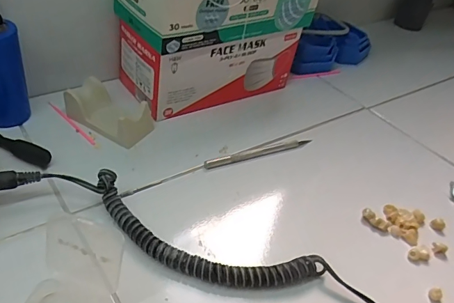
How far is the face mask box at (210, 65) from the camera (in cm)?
51.6
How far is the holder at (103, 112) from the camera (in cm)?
46.0
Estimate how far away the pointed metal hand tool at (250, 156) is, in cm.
45.1
